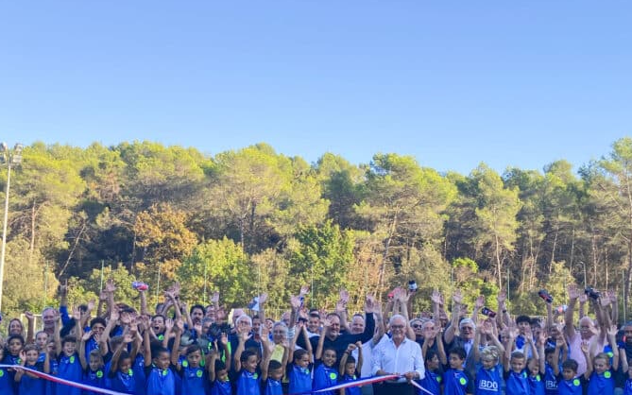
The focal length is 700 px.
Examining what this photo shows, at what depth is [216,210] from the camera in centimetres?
5111

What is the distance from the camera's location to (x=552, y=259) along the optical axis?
48.7 meters

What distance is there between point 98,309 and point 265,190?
1593 inches

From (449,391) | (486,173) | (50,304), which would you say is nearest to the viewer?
(449,391)

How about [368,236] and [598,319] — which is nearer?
[598,319]

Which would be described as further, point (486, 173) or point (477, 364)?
point (486, 173)

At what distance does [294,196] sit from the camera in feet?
164

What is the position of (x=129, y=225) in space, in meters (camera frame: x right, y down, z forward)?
(-13.56, 2.06, 51.66)

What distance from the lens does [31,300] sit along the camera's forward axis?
1693 inches

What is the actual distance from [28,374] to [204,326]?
2206mm

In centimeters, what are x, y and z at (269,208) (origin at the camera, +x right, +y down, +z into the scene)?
(-326, 79, 4990)

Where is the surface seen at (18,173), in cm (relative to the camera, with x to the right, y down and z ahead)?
(-2097, -167, 5029)

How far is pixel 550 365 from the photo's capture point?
8038mm

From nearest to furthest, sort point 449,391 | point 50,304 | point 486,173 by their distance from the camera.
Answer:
1. point 449,391
2. point 50,304
3. point 486,173

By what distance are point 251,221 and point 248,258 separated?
606 cm

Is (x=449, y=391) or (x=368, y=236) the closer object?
(x=449, y=391)

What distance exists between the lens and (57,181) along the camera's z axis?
2005 inches

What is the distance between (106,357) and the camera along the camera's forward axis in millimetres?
7719

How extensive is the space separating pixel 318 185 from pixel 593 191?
19.4m

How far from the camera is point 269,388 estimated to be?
7.54 metres

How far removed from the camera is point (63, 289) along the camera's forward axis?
931 cm

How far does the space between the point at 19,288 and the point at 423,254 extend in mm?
25203

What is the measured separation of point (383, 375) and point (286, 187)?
4446cm
